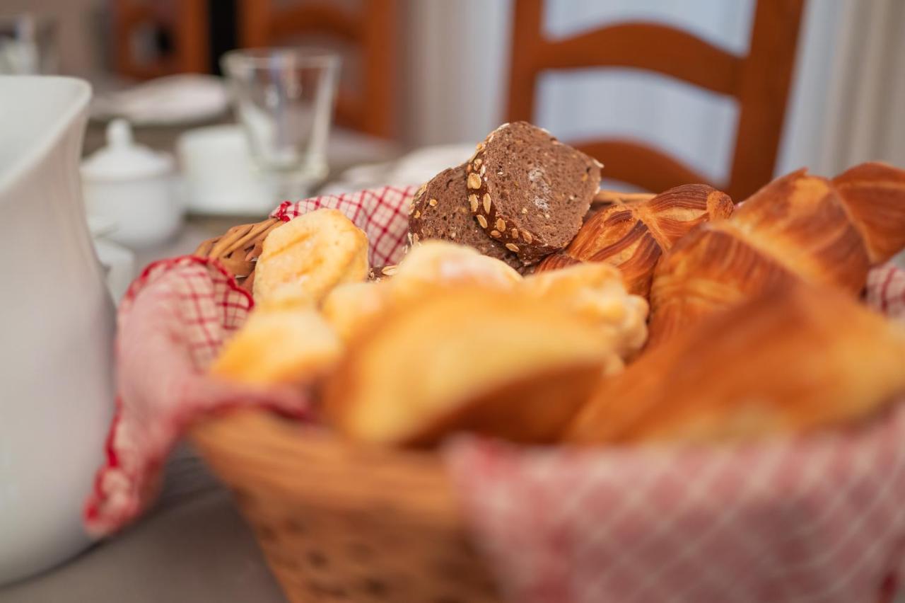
Taking the point at 18,304 as the reference, how far behind it is the dark multigrain bread at 529,190 in depth?
Answer:
About 5.5 inches
Is the baked roll at 467,369 at less than 20 inches from the camera? Yes or no?
Answer:
Yes
The clear glass tumbler at 284,112 to the dark multigrain bread at 529,190, how far?
Answer:
About 10.8 inches
Next, the distance between the croissant at 640,232 and the baked roll at 467,369.
Answer:
About 6.9 inches
